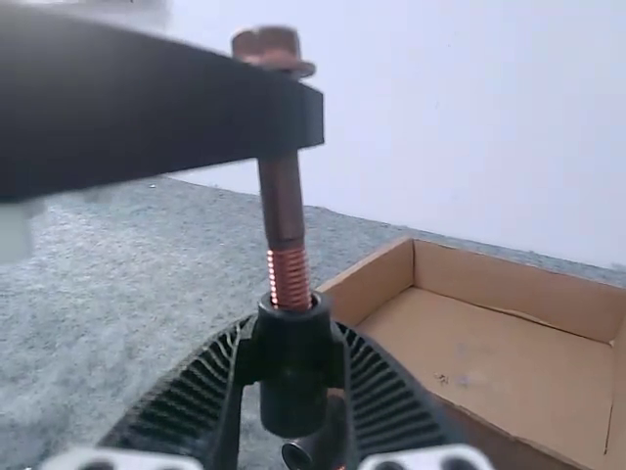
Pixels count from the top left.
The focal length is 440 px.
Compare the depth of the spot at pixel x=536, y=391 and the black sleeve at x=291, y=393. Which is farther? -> the spot at pixel x=536, y=391
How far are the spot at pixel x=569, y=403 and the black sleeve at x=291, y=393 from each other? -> about 187 mm
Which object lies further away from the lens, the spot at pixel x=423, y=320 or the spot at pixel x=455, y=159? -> the spot at pixel x=455, y=159
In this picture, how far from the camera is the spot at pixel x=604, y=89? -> about 341 mm
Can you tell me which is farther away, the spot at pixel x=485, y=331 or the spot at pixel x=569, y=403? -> the spot at pixel x=485, y=331
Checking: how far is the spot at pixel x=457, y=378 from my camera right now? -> about 245 mm
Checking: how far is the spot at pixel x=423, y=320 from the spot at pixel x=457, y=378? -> about 60 mm
